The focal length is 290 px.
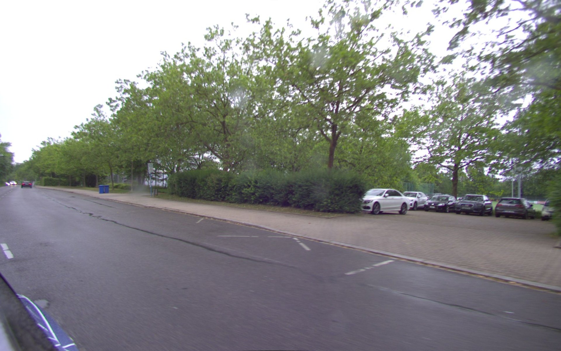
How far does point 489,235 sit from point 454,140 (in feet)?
76.9

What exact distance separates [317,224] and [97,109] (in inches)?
1769

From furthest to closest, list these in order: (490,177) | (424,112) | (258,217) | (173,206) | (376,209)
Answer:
(424,112), (490,177), (173,206), (376,209), (258,217)

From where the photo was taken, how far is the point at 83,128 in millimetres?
41975

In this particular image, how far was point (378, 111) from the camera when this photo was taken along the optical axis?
16794 mm

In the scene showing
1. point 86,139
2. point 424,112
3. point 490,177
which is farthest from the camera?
point 86,139

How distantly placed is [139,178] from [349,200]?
43.7 m

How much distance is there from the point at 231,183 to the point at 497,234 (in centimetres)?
1493

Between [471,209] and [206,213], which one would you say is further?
[471,209]

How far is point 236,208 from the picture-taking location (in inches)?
696

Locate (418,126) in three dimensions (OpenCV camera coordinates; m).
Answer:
(12.57, -4.14, 25.76)

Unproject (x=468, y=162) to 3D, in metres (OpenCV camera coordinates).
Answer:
(17.43, -1.02, 26.38)

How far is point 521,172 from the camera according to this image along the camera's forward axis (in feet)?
63.2

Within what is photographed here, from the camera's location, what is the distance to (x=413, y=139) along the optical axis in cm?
2827

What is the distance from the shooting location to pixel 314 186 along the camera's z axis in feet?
47.4

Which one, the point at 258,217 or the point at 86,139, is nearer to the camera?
the point at 258,217

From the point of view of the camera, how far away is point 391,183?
34.6m

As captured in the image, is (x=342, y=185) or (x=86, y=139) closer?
(x=342, y=185)

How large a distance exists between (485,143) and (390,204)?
432 inches

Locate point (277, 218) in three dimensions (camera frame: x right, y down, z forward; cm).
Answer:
(5, 193, 1329)

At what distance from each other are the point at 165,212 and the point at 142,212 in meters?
1.26

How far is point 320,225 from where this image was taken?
440 inches

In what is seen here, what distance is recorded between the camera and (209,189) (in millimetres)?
22325
